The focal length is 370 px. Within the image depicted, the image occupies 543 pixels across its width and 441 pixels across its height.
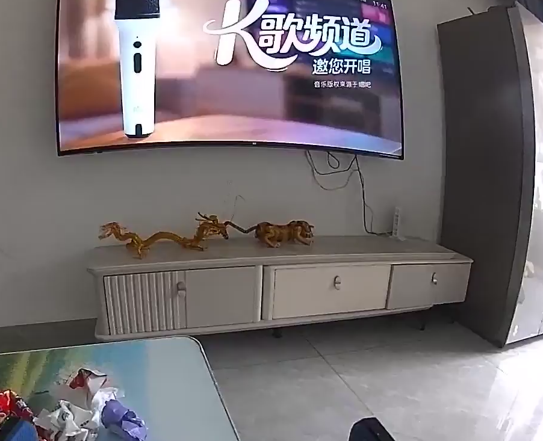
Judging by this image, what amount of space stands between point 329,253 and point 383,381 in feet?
1.787

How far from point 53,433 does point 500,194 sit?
197.4 cm

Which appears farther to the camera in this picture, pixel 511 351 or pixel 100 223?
pixel 511 351

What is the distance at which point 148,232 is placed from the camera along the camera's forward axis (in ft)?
4.803

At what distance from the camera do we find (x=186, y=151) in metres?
1.475

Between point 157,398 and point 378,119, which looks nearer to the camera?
point 157,398

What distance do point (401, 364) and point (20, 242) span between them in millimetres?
1680

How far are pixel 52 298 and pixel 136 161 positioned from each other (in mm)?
693

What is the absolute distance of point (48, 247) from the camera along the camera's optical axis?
1334 millimetres

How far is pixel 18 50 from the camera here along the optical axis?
118.6cm

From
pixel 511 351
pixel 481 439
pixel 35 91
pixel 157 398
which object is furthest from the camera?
pixel 511 351

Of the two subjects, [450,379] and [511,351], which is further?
[511,351]

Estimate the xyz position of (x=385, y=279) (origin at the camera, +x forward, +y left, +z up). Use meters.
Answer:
(1.589, -0.513, -0.237)

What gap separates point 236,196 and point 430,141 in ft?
3.871

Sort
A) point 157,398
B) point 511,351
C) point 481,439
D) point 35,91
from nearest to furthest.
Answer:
point 157,398
point 481,439
point 35,91
point 511,351

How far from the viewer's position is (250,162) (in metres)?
1.589

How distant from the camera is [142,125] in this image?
1.347 m

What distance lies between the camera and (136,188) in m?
1.423

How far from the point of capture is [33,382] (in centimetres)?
40.5

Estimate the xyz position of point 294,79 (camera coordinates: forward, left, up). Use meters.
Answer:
(1.529, -0.122, 0.617)

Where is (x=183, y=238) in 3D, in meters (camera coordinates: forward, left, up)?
(1.433, 0.343, -0.068)

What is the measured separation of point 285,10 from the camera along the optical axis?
1473 millimetres

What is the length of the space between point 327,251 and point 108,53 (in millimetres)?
1181
